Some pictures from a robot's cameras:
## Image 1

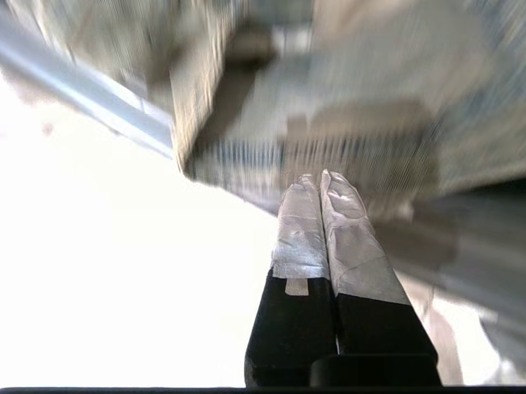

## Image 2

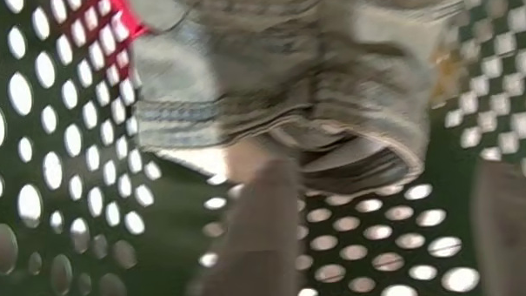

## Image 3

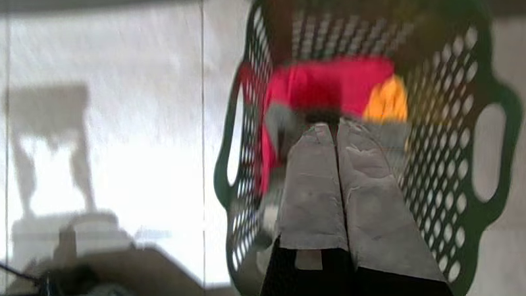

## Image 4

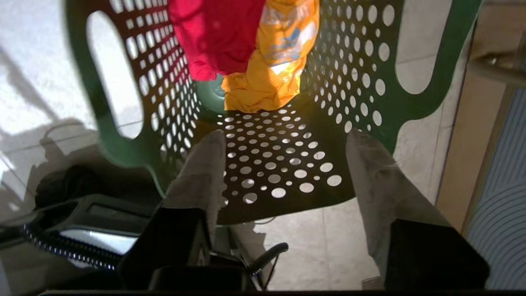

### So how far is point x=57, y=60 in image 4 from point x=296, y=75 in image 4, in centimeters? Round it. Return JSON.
{"estimate_cm": 59}

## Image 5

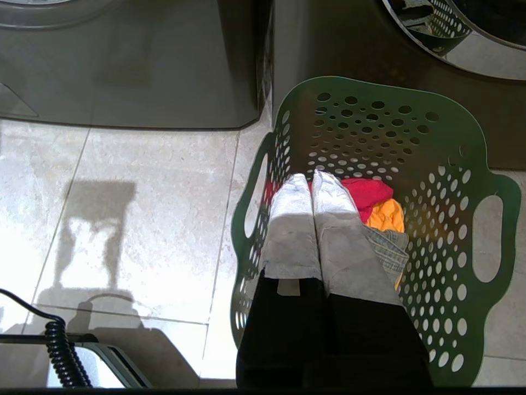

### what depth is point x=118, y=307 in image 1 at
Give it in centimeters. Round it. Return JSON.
{"estimate_cm": 58}

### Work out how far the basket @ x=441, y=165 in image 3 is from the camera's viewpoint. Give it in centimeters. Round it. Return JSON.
{"estimate_cm": 53}

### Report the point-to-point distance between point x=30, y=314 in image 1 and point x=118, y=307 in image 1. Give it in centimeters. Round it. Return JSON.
{"estimate_cm": 14}

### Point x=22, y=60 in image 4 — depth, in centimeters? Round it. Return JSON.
{"estimate_cm": 64}

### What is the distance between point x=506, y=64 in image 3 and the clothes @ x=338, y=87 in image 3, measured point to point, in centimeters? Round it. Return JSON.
{"estimate_cm": 36}

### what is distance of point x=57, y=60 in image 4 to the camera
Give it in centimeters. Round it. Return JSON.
{"estimate_cm": 64}

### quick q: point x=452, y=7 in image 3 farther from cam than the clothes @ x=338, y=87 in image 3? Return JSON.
{"estimate": false}

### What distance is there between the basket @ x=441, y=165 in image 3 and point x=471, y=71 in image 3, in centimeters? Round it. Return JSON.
{"estimate_cm": 13}

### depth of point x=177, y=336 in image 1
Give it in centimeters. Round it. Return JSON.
{"estimate_cm": 57}

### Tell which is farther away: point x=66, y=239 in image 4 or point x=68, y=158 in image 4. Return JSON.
{"estimate": "point x=68, y=158 in image 4"}

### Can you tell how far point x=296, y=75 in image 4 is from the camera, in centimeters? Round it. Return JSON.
{"estimate_cm": 57}

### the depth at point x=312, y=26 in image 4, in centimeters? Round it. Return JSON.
{"estimate_cm": 51}

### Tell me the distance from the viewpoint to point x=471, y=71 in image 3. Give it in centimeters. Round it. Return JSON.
{"estimate_cm": 47}

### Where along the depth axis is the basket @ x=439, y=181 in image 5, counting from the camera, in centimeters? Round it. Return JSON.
{"estimate_cm": 52}

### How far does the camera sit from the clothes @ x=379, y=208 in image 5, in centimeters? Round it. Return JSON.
{"estimate_cm": 62}

